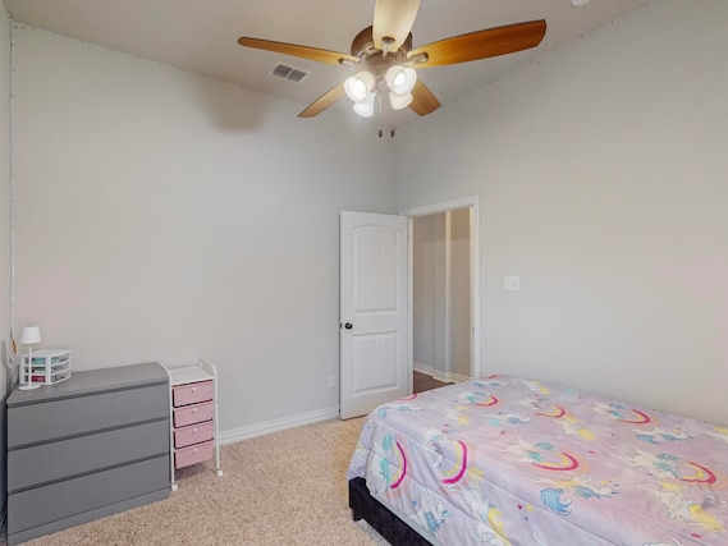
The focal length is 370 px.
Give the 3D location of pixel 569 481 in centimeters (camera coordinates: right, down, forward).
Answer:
(72, 73, 132)

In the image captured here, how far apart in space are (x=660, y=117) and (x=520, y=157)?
0.86m

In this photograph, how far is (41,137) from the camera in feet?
7.63

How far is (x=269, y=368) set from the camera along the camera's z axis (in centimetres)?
321

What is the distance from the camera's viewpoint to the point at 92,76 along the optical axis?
249 cm

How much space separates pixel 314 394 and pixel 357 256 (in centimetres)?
137

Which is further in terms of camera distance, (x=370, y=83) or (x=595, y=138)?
(x=595, y=138)

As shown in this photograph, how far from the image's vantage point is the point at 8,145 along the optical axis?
2.18 metres

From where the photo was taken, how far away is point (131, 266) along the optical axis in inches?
102

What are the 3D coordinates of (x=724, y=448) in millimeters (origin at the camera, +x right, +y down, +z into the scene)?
(1536, 747, 1619)

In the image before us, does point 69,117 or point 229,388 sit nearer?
point 69,117

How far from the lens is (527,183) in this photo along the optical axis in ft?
9.27

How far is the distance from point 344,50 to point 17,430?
295 cm

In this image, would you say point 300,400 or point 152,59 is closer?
point 152,59

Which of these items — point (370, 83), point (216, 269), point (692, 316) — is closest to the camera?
point (370, 83)

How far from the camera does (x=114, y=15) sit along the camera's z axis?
2234mm

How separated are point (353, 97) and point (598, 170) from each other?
171cm

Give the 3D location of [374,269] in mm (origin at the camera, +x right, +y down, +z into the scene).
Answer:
(99, -39, 3716)

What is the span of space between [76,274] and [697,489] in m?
3.33

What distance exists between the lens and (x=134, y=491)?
217 centimetres

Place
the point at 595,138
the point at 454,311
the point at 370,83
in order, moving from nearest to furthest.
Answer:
the point at 370,83
the point at 595,138
the point at 454,311

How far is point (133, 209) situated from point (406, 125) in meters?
2.70

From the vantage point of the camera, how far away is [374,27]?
1.48 meters
